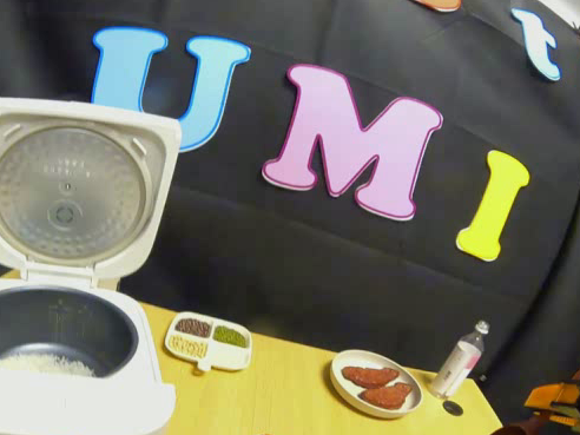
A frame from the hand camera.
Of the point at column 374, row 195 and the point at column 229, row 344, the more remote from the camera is the point at column 374, row 195.
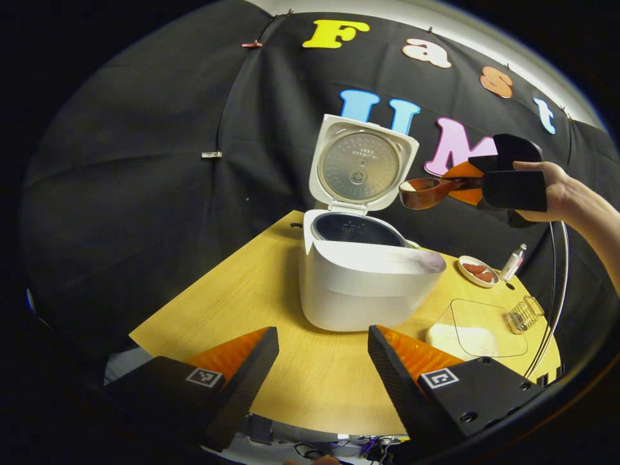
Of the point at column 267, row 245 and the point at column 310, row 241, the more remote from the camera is the point at column 267, row 245.
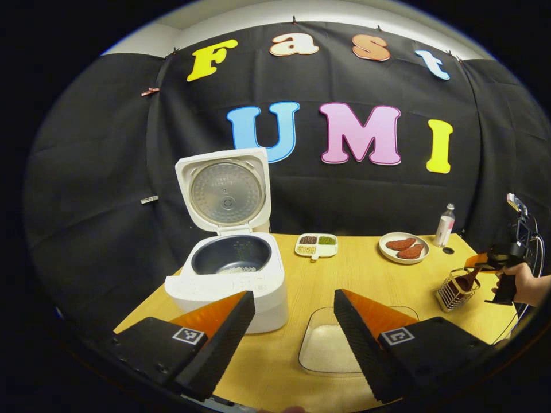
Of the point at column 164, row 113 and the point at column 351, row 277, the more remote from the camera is the point at column 164, row 113.
